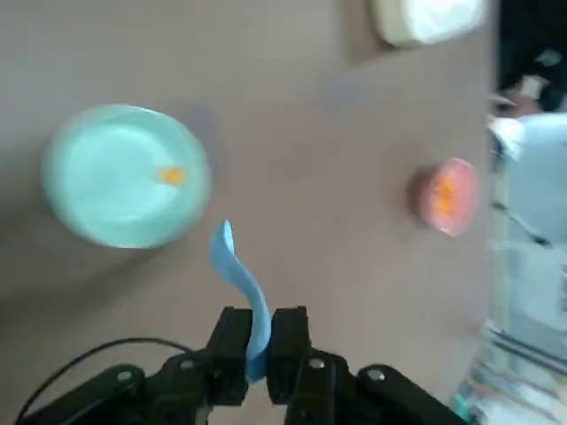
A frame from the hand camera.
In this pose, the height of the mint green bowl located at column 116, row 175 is 0.045 metres.
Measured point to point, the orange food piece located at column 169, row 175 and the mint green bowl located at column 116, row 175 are 0.049 metres apart.
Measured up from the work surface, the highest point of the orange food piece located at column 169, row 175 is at 0.017 metres.
